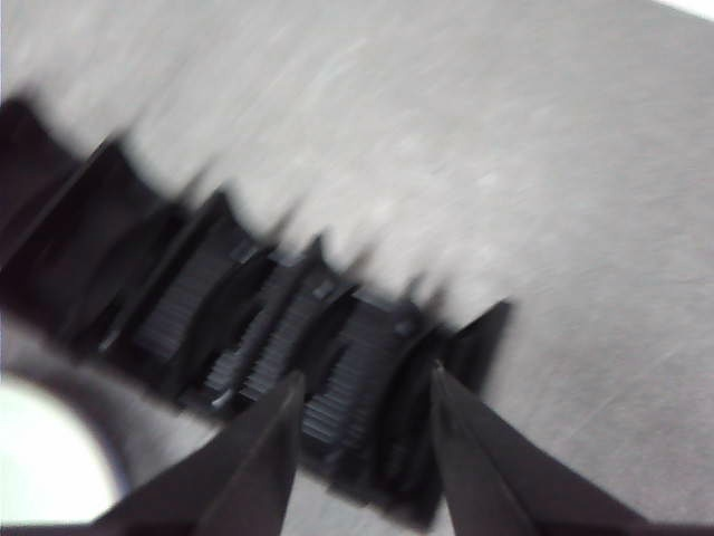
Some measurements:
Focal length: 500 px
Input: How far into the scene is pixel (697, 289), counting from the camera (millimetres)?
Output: 359
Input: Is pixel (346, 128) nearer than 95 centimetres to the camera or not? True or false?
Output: true
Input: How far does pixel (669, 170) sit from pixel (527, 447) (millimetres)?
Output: 400
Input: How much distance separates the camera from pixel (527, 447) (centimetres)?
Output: 8
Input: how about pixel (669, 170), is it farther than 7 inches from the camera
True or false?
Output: true
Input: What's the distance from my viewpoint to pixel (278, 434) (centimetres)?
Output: 10
